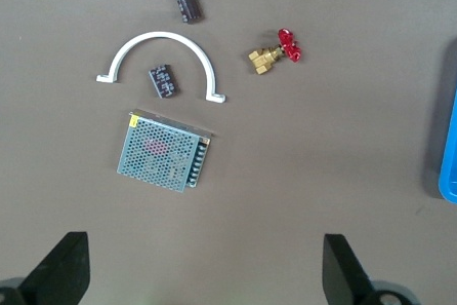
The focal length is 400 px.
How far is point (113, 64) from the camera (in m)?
0.605
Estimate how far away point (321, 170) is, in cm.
64.9
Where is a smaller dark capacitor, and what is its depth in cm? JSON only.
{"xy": [164, 79], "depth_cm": 60.5}
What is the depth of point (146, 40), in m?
0.622
